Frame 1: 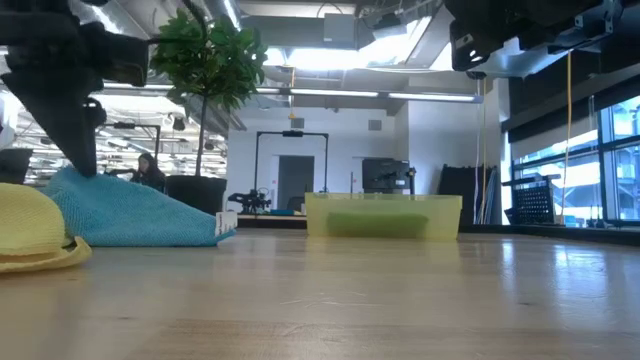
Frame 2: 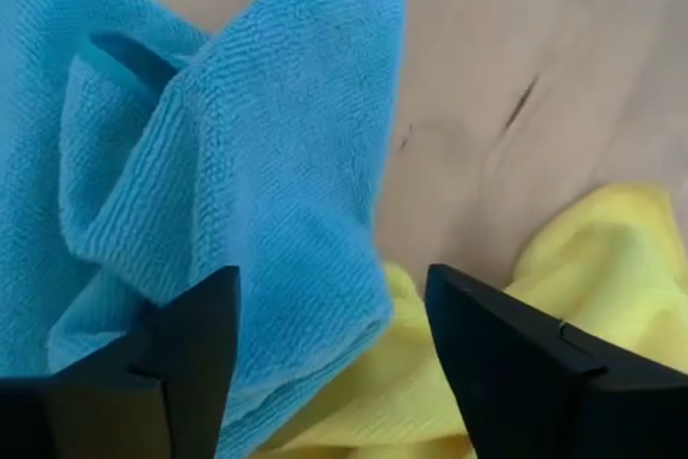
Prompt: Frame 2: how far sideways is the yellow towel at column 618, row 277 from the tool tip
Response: right: 111 mm

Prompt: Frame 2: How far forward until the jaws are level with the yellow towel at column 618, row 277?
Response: approx. 49 mm

